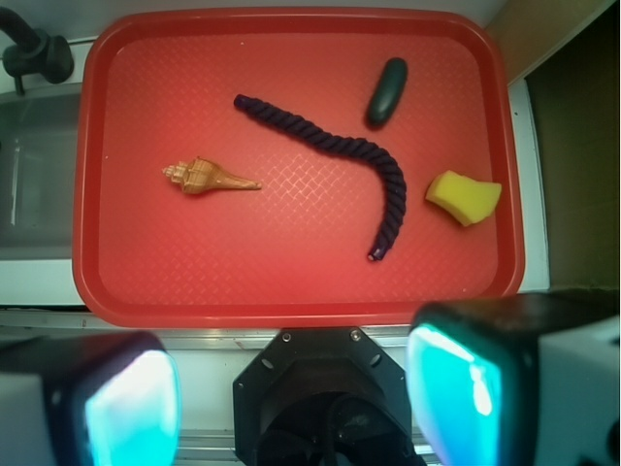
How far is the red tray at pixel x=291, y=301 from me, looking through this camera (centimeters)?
approximately 29.1 cm
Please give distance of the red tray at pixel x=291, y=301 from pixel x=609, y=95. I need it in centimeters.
approximately 31.3 cm
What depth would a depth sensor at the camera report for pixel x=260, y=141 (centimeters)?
approximately 30.4 cm
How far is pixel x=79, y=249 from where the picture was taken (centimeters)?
approximately 27.5 cm
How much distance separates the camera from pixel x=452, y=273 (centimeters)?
approximately 29.4 cm
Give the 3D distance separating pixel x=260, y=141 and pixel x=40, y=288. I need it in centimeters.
approximately 25.8 cm
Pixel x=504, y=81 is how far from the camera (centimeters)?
approximately 29.6 cm
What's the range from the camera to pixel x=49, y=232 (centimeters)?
approximately 30.1 cm
